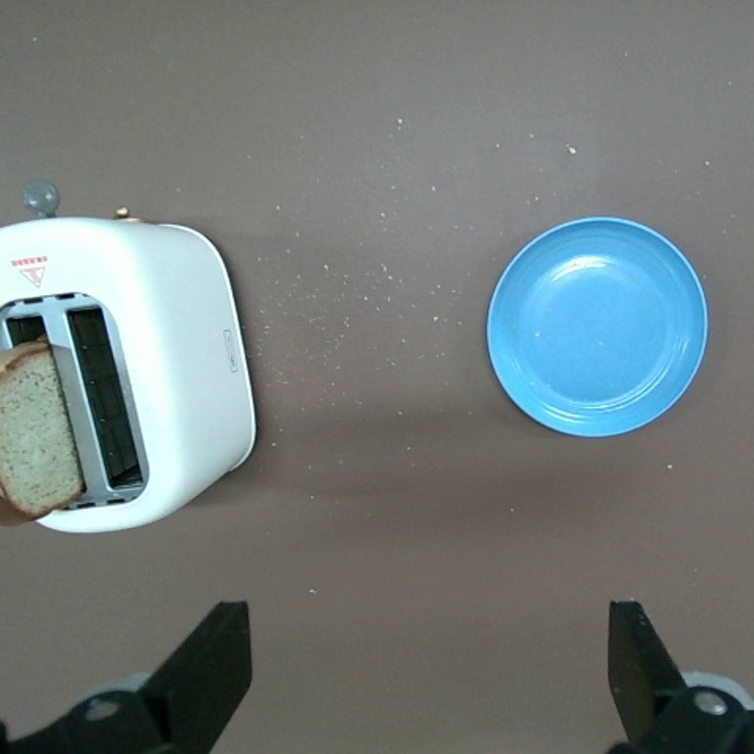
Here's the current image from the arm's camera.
Which of the two, the toaster or the plate at (599, 322), is closer to the gripper's fingertips right now? Return JSON.

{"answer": "toaster"}

Tell me: right or left, which direction moves the gripper toward the bread slice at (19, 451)? Return JSON.

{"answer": "left"}

Would the fingertips stop short of being level with the bread slice if the gripper moved 30 cm the way it points? Return JSON.

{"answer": false}

Relative to where the toaster is in the frame, is the bread slice up or down? Return JSON.

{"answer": "down"}

